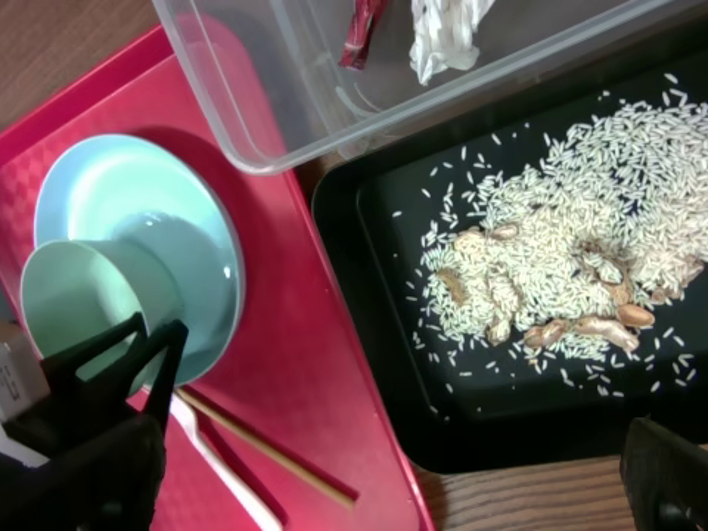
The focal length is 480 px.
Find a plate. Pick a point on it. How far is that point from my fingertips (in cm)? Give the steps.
Where the fingertips would meet: pixel (391, 440), depth ≈ 9.5 cm
Plate: pixel (123, 192), depth ≈ 34.6 cm
Forward = object depth - fingertip depth = 34.6 - 9.5 = 25.1 cm
Right of the fingertips ≈ -19.5 cm
Down from the fingertips ≈ -8.7 cm
Total distance = sqrt(forward^2 + right^2 + down^2) = sqrt(25.1^2 + (-19.5)^2 + (-8.7)^2) = 33.0 cm
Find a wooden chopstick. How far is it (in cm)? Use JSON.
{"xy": [238, 429], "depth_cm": 36.4}
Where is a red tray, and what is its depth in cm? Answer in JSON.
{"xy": [289, 382], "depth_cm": 34.3}
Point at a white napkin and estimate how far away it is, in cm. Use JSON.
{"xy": [457, 21], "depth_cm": 22.7}
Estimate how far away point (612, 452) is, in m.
0.248
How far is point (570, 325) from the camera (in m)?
0.270
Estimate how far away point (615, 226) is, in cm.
25.0
